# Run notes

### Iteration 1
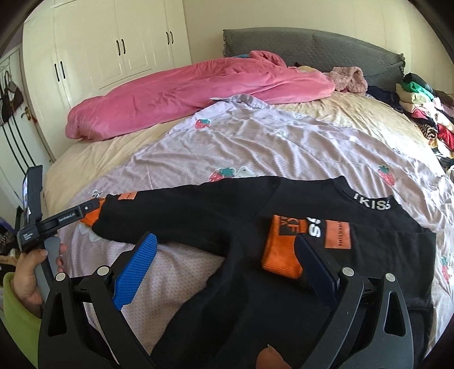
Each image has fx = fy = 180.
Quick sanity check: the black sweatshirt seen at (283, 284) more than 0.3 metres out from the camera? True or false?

False.

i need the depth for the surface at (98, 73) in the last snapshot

1.222 metres.


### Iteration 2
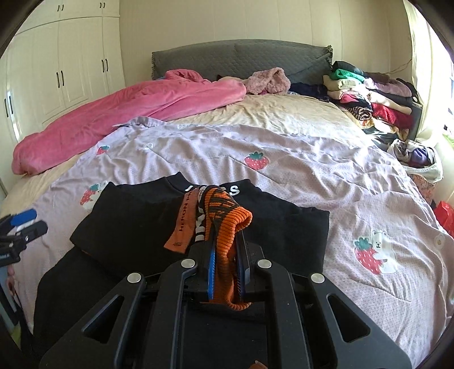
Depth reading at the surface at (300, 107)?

0.944 metres.

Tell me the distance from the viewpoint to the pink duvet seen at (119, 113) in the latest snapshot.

0.682 metres.


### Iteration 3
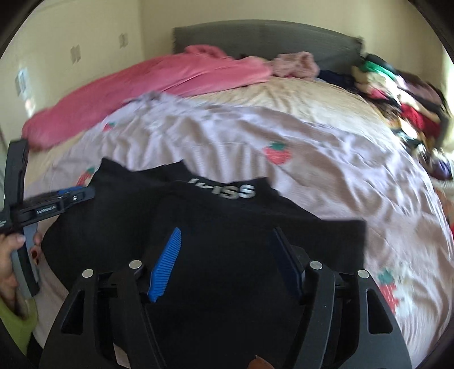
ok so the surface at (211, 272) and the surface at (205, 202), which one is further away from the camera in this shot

The surface at (205, 202).

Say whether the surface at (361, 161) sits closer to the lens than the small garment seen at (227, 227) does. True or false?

False.

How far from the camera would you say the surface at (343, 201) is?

0.219 metres.

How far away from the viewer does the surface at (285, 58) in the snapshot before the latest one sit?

1.387 metres.

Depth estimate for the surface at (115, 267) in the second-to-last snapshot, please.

0.171 metres.

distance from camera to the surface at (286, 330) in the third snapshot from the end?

0.130 metres.

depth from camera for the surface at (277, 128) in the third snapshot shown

0.372 metres.

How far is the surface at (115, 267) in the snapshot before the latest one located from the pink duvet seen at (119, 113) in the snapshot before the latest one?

0.783 metres.

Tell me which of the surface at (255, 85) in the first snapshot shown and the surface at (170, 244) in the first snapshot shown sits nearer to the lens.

The surface at (170, 244) in the first snapshot shown.

